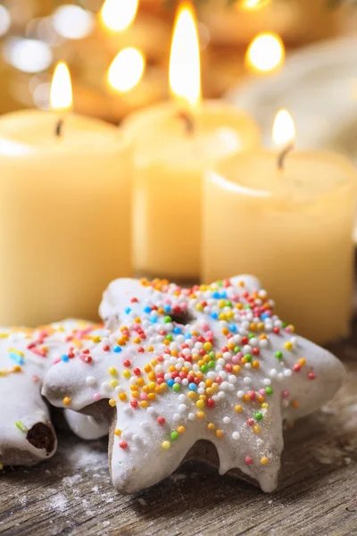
Looking through the camera, the star-shaped gingerbread cookie at pixel (195, 378) is about 296 millimeters away.
In the real world, the longest dimension of the star-shaped gingerbread cookie at pixel (195, 378) is about 77 millimeters.
